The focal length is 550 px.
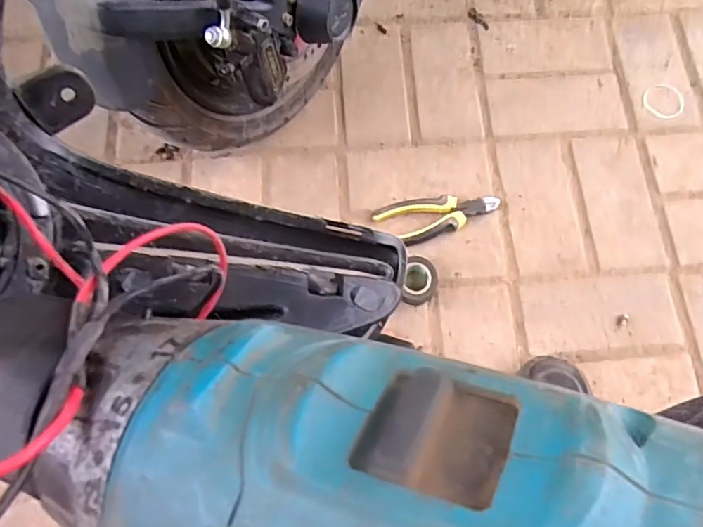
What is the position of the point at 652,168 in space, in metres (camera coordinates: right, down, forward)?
(0.392, -0.123, 0.700)

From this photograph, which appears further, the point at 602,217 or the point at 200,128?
the point at 602,217

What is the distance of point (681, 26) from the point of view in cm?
76.2

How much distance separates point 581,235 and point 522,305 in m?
0.123

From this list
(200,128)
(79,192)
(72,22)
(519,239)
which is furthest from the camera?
(519,239)

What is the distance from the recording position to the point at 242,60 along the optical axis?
1.619 feet

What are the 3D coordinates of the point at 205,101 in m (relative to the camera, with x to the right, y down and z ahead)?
(-0.149, -0.167, 0.581)

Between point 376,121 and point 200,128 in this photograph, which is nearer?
point 200,128

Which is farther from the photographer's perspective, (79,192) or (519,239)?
(519,239)

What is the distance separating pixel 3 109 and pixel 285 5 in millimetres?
384

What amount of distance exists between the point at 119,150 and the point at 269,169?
19.1 centimetres

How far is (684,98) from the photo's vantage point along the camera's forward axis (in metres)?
0.732

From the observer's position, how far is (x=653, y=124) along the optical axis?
2.372 feet

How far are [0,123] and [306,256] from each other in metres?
0.104

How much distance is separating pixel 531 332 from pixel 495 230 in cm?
13.3

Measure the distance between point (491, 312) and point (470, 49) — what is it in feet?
1.227

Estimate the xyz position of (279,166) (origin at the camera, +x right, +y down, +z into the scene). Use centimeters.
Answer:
(-9.1, -12.4, 71.4)

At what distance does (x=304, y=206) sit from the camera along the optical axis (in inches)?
27.42

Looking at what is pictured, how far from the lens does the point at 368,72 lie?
2.480 feet

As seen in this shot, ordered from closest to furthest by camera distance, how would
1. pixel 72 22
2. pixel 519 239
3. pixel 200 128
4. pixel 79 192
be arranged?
1. pixel 79 192
2. pixel 72 22
3. pixel 200 128
4. pixel 519 239

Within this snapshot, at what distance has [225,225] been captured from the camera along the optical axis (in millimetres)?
209

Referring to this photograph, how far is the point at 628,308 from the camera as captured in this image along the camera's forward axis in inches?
25.24

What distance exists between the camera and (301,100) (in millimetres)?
698
